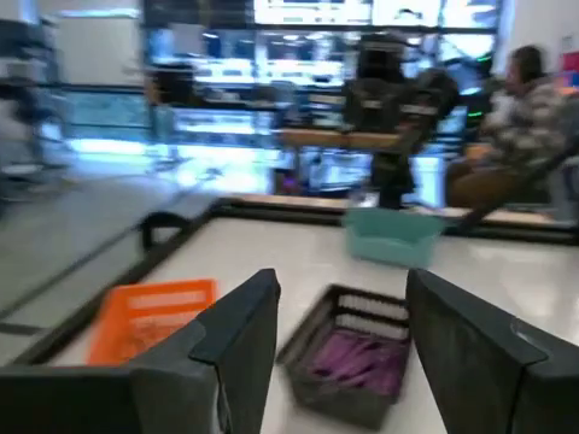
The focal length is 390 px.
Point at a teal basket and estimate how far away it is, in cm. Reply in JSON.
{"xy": [393, 233], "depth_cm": 72.4}
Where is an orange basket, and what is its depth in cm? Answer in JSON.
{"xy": [148, 316], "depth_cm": 45.9}
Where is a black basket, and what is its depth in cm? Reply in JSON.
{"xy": [350, 353], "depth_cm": 42.9}
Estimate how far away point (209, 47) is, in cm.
371.8
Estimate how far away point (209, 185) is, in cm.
366.4
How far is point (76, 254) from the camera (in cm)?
240.2
